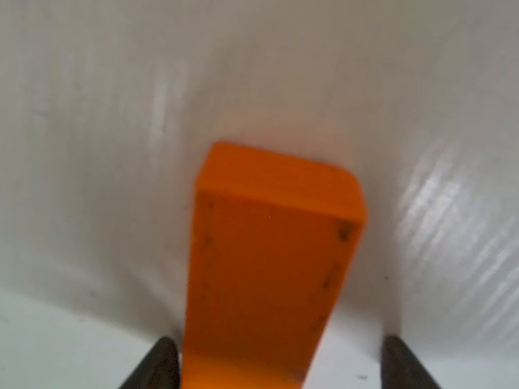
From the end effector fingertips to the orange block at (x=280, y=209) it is 5.7 centimetres.
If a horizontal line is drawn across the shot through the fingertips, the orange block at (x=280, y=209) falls above it.
